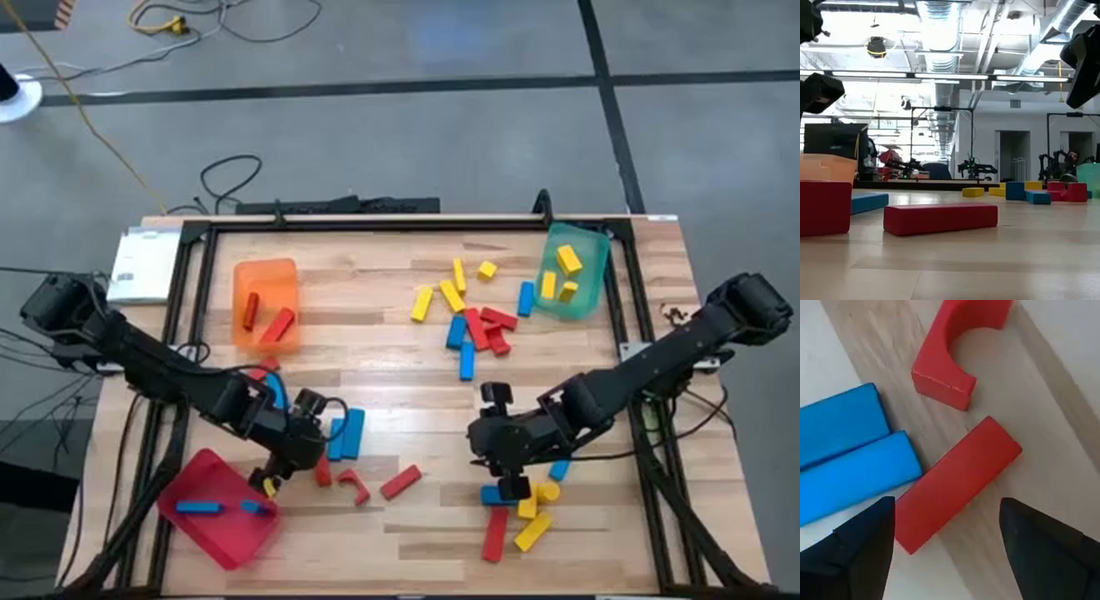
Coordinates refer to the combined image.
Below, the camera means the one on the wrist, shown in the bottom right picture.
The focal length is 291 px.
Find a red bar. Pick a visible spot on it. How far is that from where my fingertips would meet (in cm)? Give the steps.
Where the fingertips would meet: at (950, 511), depth ~ 11.0 cm
Red bar: at (957, 483), depth ~ 14.1 cm
Forward = object depth - fingertip depth = 14.1 - 11.0 = 3.1 cm
Right of the fingertips ~ 0.7 cm
Down from the fingertips ~ -0.8 cm
Total distance = sqrt(forward**2 + right**2 + down**2) = sqrt(3.1**2 + 0.7**2 + (-0.8)**2) = 3.3 cm
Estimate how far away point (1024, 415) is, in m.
0.16
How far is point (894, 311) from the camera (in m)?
0.17
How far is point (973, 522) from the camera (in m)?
0.15
